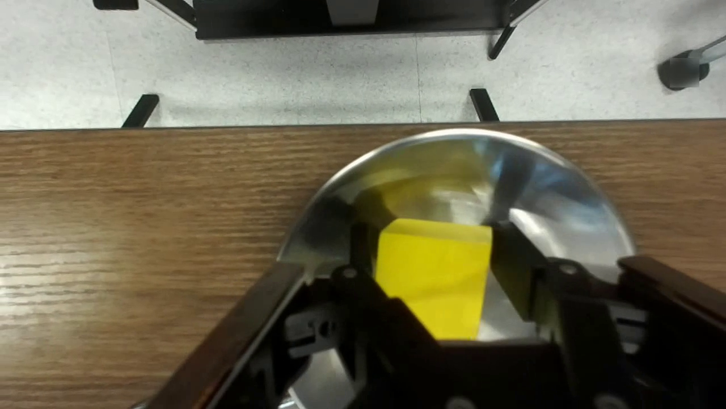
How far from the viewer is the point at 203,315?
178 mm

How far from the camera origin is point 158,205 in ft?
0.56

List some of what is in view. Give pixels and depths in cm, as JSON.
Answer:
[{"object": "yellow block", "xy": [434, 278], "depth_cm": 14.5}]

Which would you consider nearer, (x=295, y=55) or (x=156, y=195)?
(x=156, y=195)

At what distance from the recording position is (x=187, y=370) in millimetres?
86

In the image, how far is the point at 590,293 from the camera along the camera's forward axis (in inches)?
4.43

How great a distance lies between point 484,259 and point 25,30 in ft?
3.38

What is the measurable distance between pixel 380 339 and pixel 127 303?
136 mm

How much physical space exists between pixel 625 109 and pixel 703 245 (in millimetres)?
840

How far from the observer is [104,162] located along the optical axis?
0.17 m

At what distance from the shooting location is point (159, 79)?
83.2 cm

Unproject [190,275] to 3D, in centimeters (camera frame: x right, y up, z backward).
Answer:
(-7.2, -3.0, -17.5)

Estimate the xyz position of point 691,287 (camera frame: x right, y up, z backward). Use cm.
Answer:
(9.0, -2.3, -11.3)

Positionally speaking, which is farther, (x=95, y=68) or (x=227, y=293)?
(x=95, y=68)

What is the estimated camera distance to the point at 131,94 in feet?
2.74

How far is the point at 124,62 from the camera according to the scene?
0.82m

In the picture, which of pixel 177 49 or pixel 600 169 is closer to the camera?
pixel 600 169

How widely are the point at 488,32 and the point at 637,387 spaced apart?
852 millimetres
